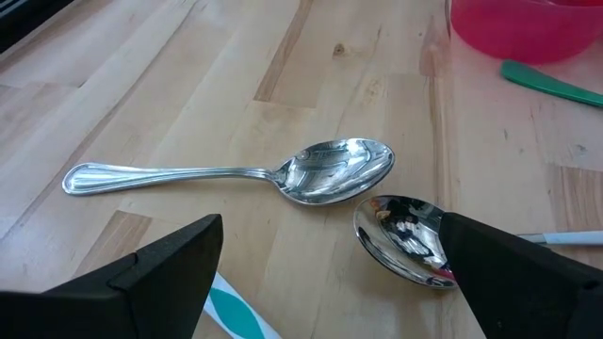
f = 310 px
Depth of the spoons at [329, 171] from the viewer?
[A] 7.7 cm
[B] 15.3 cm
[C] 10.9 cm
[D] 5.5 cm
B
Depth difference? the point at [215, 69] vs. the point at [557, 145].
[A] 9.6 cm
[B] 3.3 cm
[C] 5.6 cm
C
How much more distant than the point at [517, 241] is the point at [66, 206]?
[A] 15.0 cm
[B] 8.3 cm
B
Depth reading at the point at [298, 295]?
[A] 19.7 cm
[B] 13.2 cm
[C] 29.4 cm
B
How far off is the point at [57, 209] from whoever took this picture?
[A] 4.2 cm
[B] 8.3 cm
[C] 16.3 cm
C
